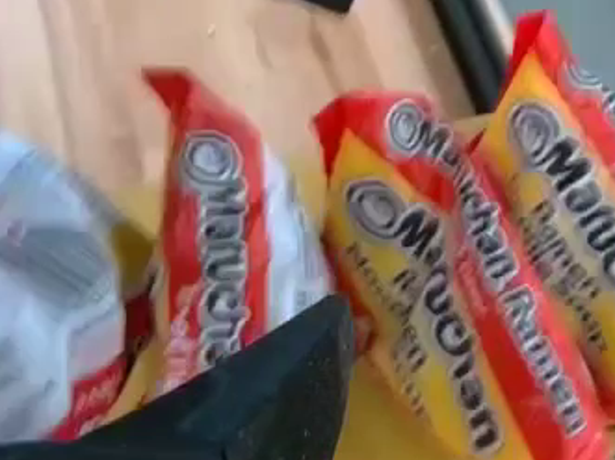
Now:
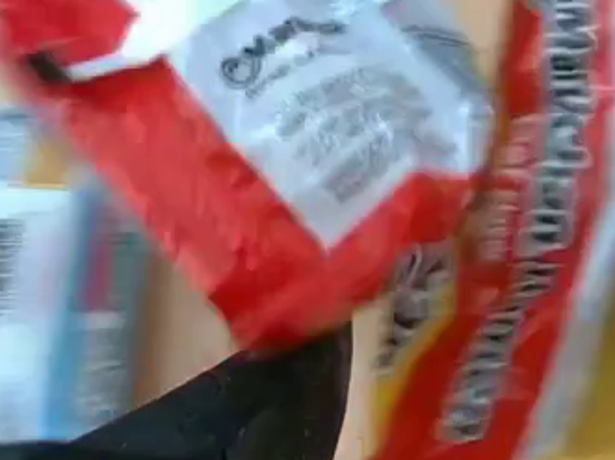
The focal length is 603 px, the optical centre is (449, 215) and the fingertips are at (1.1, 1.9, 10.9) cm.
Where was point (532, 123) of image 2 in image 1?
[194, 293]
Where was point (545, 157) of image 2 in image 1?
[207, 325]
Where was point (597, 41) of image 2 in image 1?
[248, 206]
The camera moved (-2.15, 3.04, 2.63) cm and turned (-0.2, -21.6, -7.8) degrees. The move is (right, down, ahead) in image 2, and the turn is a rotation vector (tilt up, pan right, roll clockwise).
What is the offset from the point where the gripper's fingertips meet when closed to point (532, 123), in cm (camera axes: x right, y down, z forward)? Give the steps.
Match in image 1: (194, 293)
Lens distortion: small
Corrected for the turn = (194, 293) rotated by (0.2, 21.6, 7.8) degrees = (427, 267)
Disparity in y = 267 − 123 = 144 px
Pixels from centre = 267 − 215 = 52 px
Depth = (focal length × move down − pixels from centre × move ahead) / disparity = (603 × 3.04 − 52 × 2.63) / 144 = (1833.12 − 136.76) / 144 = 1696.36 / 144 = 11.8 cm
Right of the camera = (x − centre x) × depth / focal length = (532 − 449) × 11.8 / 603 = 1.6 cm
Down from the camera = (y − centre y) × depth / focal length = (123 − 215) × 11.8 / 603 = -1.8 cm
From the fingertips = (right, down, depth) − fingertips = (1.6, -1.8, 11.8) − (1.1, 1.9, 10.9) = (0.5, -3.7, 0.9) cm
Between the fingers? no
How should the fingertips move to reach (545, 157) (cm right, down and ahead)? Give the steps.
Match in image 1: (207, 325)
Lens distortion: small
Corrected for the turn = (207, 325) rotated by (0.2, 21.6, 7.8) degrees = (434, 298)
Disparity in y = 298 − 157 = 141 px
Pixels from centre = 298 − 215 = 83 px
Depth = (focal length × move down − pixels from centre × move ahead) / disparity = (603 × 3.04 − 83 × 2.63) / 141 = (1833.12 − 218.29) / 141 = 1614.83 / 141 = 11.5 cm
Right of the camera = (x − centre x) × depth / focal length = (545 − 449) × 11.5 / 603 = 1.8 cm
Down from the camera = (y − centre y) × depth / focal length = (157 − 215) × 11.5 / 603 = -1.1 cm
From the fingertips = (right, down, depth) − fingertips = (1.8, -1.1, 11.5) − (1.1, 1.9, 10.9) = (0.7, -3.0, 0.6) cm
Between the fingers? no
